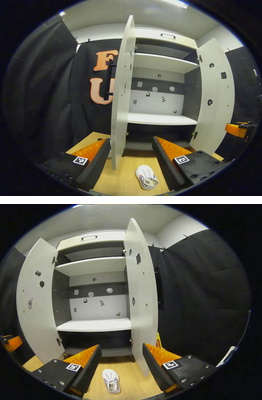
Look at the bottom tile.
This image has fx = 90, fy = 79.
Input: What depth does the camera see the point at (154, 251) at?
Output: Approx. 95.6 cm.
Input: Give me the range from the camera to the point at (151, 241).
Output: Approx. 101.7 cm.
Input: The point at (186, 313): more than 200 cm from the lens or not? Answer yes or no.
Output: No.
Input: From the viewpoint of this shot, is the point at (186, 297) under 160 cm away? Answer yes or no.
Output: Yes.
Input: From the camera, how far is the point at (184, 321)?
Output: Approx. 80.8 cm.
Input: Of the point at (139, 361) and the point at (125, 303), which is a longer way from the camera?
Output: The point at (125, 303).
